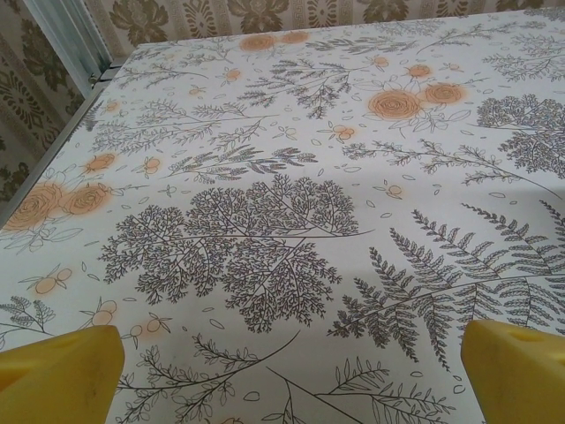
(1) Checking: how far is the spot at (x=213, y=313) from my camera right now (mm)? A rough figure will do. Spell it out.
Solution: One hundred seventy-seven millimetres.
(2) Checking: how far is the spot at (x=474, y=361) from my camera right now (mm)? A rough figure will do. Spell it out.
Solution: Eighty-nine millimetres.
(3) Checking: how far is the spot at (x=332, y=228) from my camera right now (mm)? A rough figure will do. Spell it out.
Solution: Two hundred two millimetres.
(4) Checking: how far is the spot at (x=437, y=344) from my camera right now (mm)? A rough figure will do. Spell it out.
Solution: One hundred fifty-four millimetres.
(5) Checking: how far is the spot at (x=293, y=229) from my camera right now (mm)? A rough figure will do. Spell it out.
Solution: Two hundred five millimetres.
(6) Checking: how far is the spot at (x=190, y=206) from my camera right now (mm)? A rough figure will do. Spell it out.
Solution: Two hundred twenty-eight millimetres.
